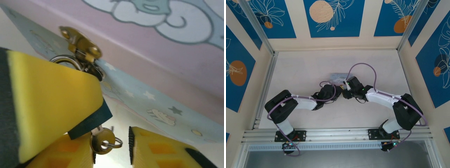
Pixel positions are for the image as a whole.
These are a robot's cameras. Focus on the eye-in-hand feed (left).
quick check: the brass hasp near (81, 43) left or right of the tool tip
Left!
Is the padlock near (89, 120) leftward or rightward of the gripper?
Left, no doubt.
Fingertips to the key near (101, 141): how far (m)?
0.020 meters away.
